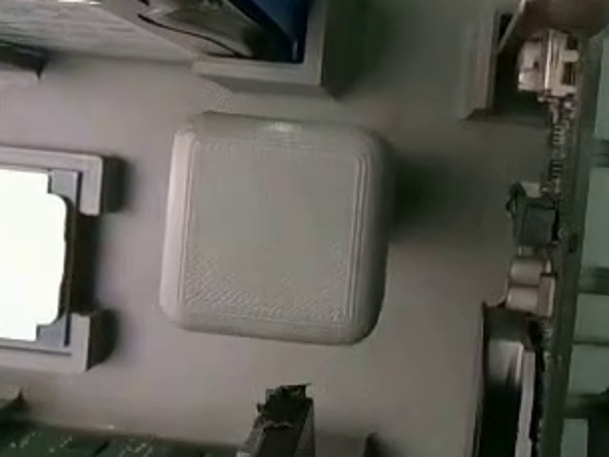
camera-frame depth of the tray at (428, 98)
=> 0.234 m.
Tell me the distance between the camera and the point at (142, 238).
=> 0.253 m.
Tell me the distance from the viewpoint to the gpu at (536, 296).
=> 0.166 m.
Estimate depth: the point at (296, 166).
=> 0.101 m.
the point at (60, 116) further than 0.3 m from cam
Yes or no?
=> No.
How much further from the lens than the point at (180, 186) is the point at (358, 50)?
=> 0.132 m.
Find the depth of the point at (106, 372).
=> 0.258 m.
